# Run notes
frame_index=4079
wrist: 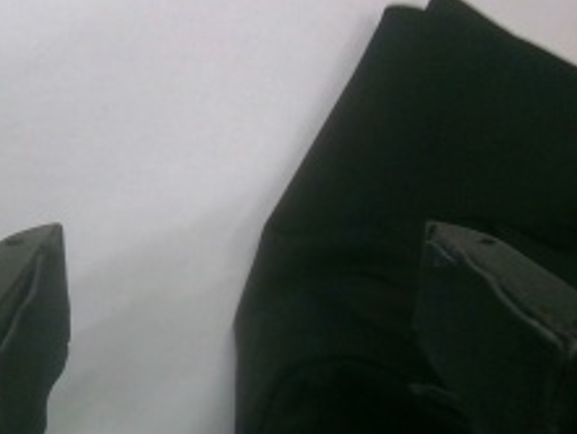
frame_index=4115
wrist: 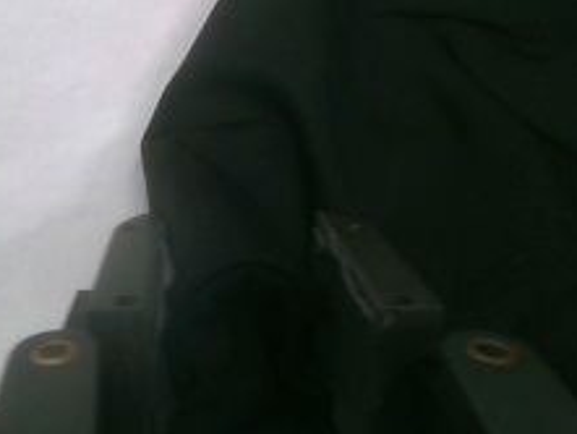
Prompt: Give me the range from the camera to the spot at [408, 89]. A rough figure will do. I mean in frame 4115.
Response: 0.14 m

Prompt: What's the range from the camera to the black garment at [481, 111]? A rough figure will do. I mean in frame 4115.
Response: 0.14 m

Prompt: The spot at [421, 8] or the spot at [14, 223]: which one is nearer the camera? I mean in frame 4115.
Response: the spot at [14, 223]

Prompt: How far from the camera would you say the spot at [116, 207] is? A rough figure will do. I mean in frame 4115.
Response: 0.11 m

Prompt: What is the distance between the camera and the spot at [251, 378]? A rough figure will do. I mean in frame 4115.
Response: 0.09 m

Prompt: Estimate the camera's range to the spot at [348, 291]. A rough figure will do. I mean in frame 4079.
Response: 0.16 m

